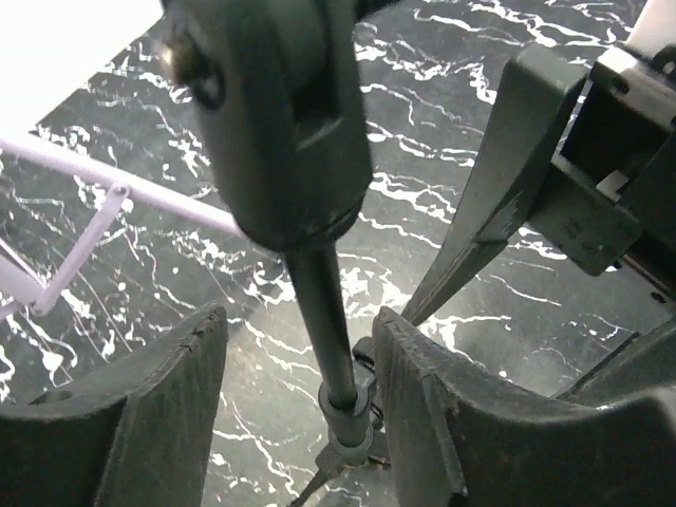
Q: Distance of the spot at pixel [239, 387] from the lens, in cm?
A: 33.2 centimetres
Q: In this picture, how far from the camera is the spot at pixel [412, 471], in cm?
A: 9.7 centimetres
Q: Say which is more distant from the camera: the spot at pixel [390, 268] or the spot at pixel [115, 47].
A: the spot at pixel [115, 47]
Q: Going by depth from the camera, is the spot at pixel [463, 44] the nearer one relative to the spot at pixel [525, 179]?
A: no
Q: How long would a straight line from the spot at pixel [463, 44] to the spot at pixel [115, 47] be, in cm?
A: 43.1 centimetres
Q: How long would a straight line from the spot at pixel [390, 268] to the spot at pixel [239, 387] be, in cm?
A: 15.0 centimetres
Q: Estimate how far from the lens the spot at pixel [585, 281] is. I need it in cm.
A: 35.8 centimetres
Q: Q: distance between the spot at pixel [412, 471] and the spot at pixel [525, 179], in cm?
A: 10.9 centimetres
